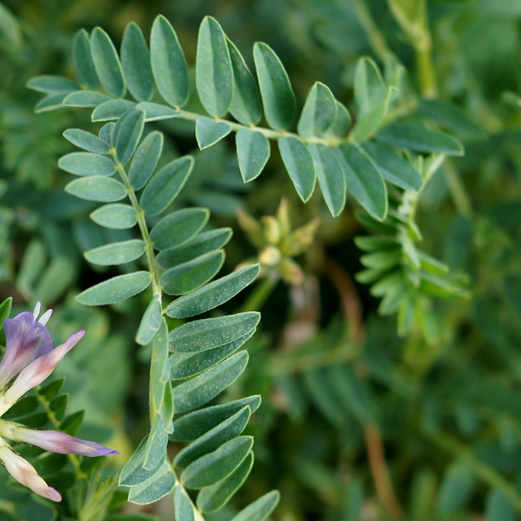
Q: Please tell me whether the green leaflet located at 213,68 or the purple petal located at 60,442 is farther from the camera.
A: The green leaflet is further away.
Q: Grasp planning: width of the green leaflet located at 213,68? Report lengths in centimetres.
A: Around 0.6 centimetres across.
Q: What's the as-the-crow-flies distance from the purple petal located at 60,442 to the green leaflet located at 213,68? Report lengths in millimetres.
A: 63 millimetres
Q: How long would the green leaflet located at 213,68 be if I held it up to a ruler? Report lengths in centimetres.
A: About 1.6 centimetres.
